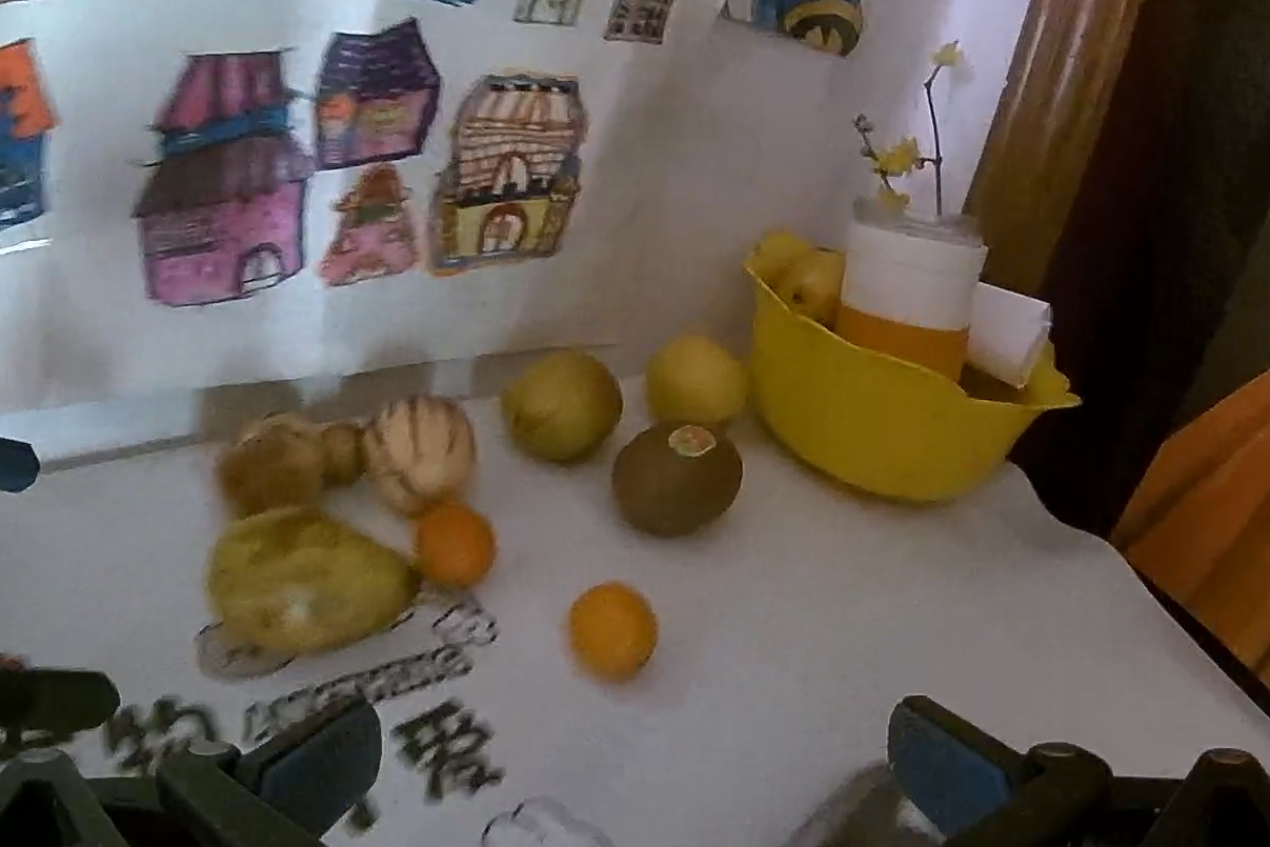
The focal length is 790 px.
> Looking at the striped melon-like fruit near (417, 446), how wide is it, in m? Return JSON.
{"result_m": 0.049}
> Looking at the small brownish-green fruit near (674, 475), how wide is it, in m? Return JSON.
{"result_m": 0.060}
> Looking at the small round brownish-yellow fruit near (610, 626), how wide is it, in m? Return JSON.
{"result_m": 0.035}
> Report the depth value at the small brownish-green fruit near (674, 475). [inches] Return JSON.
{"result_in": 13.9}
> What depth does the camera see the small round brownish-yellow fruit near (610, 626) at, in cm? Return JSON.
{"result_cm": 28.4}
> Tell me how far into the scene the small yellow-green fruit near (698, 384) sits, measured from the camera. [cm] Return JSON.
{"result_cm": 43.0}
